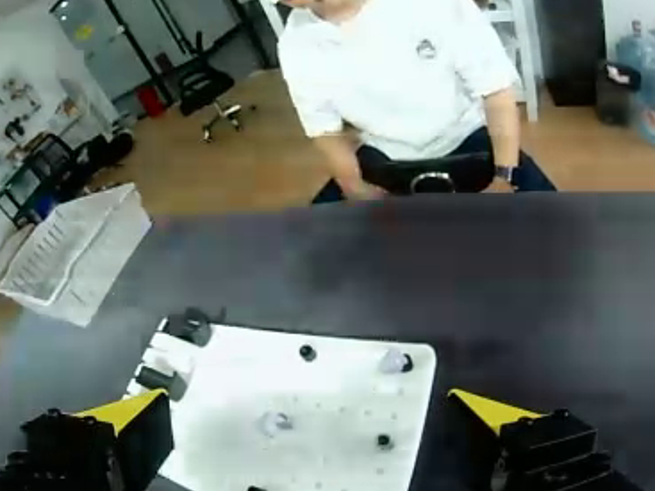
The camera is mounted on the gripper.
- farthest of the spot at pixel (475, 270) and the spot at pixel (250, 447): The spot at pixel (475, 270).
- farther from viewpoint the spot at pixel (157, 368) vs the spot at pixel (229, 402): The spot at pixel (157, 368).
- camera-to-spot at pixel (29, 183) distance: 2867 mm.
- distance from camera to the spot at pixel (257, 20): 3349 mm.
